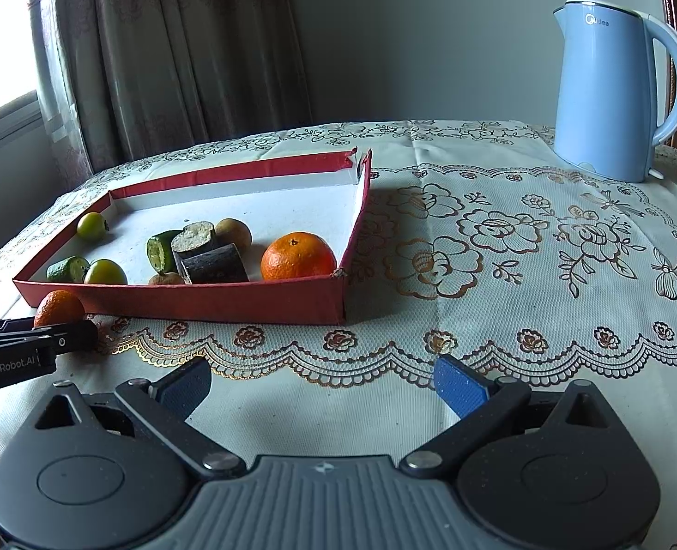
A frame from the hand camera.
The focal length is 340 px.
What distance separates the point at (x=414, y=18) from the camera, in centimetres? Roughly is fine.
Depth: 83 cm.

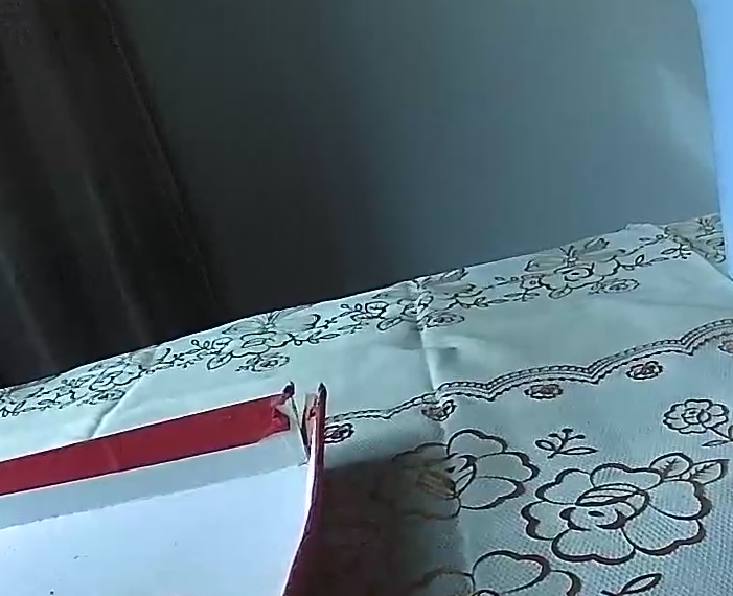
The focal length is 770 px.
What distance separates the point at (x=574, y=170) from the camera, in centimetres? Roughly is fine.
Depth: 104 cm.

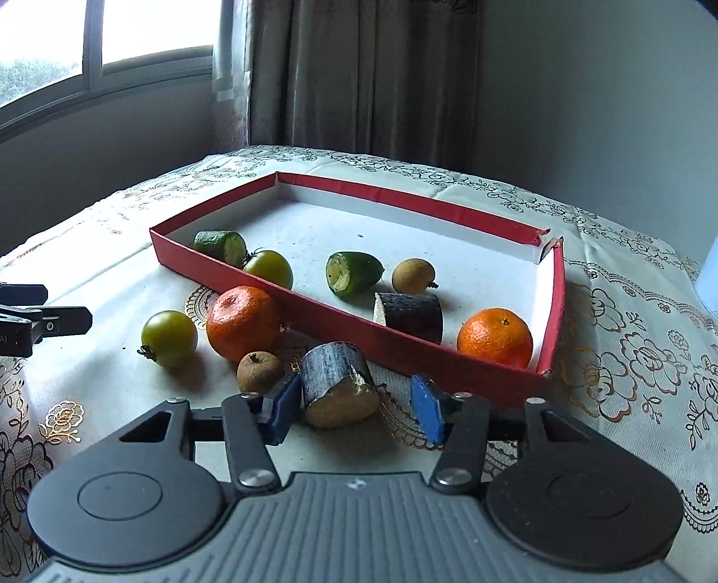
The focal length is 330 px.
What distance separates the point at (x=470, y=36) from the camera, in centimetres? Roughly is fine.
Depth: 90 cm.

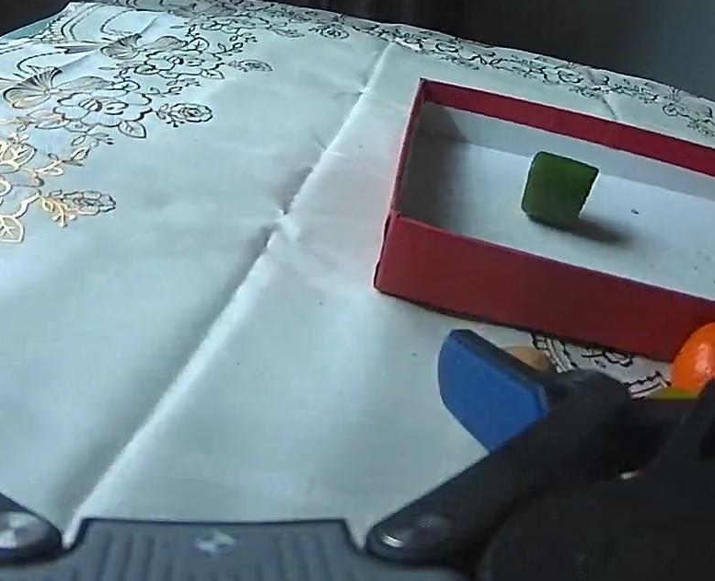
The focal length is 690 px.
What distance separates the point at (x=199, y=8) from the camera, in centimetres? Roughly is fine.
Depth: 59 cm.

